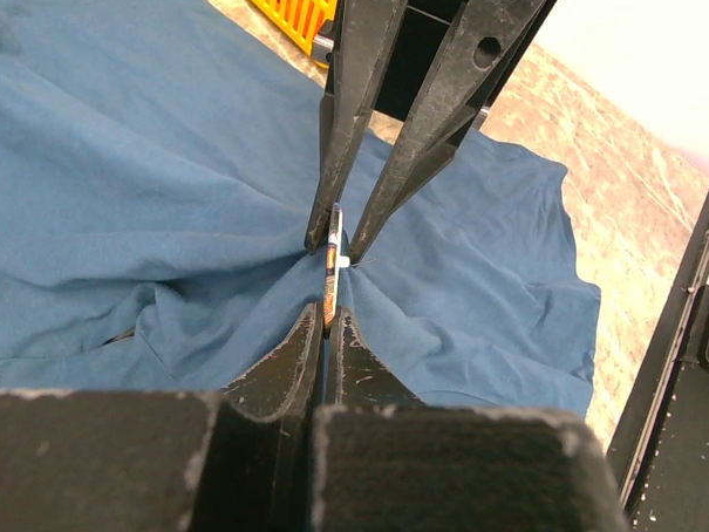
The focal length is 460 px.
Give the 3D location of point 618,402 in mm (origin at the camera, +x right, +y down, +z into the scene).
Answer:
(211, 109, 367)

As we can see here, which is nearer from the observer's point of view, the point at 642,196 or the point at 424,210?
the point at 424,210

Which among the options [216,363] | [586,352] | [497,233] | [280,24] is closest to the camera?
[216,363]

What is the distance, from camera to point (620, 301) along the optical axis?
0.430 meters

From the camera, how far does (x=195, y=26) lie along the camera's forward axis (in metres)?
0.430

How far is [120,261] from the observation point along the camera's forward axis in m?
0.263

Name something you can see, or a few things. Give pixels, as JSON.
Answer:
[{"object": "brooch", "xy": [329, 291]}]

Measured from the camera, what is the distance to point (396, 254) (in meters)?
0.365

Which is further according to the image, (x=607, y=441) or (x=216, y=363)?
(x=607, y=441)

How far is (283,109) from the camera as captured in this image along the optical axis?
1.348 ft

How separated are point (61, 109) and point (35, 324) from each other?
16.0 cm

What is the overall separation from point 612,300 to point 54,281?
0.445 m

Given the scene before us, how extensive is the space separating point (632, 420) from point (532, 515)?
1.352ft

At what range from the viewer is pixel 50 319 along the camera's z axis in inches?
9.99

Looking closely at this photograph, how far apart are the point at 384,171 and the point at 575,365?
290 millimetres

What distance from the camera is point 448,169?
43.9 cm

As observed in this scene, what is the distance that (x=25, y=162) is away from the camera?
29.9cm

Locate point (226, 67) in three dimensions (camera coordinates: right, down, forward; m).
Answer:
(-0.117, -0.181, 0.414)
